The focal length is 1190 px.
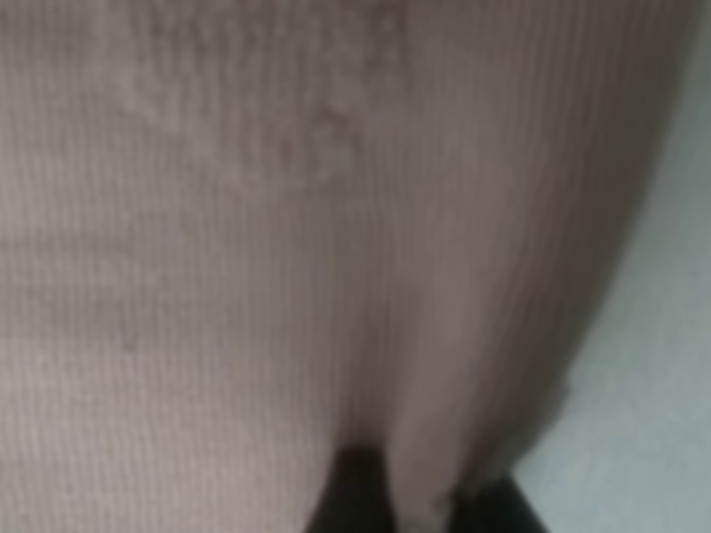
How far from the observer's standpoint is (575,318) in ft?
0.369

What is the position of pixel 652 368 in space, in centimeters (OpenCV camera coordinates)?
(2.9, 1.0, 11.6)

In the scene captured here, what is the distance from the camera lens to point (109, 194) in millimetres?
108

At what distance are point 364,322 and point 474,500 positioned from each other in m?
0.019

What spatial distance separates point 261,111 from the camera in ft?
0.343

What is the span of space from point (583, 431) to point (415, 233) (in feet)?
0.089

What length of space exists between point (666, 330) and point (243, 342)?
40 mm

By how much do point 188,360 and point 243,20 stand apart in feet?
0.110

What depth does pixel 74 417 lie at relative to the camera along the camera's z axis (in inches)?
4.62

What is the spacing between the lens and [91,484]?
4.76 inches

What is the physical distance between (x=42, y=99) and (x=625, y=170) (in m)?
0.052

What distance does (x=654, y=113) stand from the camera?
10.5cm

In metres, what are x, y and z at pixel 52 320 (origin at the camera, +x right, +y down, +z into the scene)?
(-0.028, 0.005, 0.114)

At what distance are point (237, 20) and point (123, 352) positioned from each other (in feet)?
0.112

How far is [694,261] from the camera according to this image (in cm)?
11.2

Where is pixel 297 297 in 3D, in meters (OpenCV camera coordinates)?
(-0.005, 0.003, 0.112)

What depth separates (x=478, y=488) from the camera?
10.9 cm

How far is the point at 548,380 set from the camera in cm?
11.5
